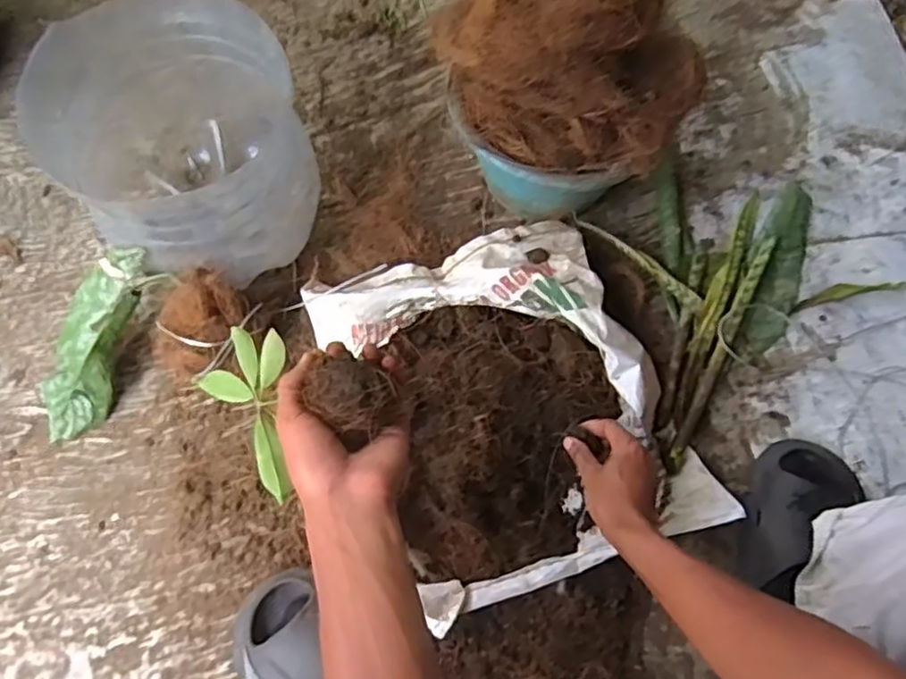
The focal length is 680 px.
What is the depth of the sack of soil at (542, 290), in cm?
73.0
